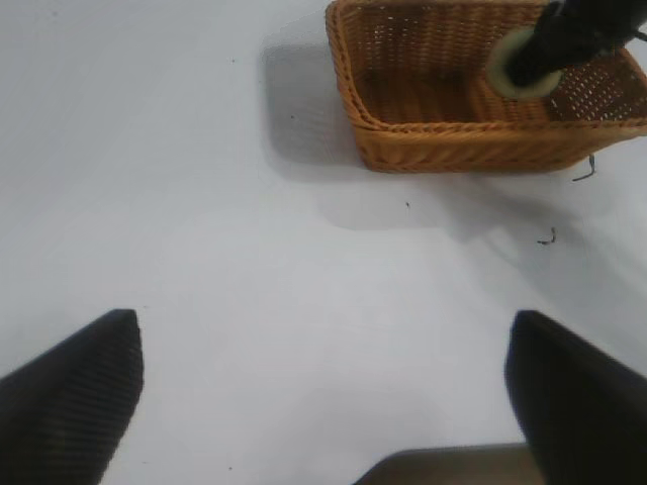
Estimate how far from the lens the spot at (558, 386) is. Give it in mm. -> 101 mm
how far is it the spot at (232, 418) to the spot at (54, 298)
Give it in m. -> 0.144 m
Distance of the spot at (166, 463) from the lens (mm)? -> 297 mm
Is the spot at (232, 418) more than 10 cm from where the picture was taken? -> yes
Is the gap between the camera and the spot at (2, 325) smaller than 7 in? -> no
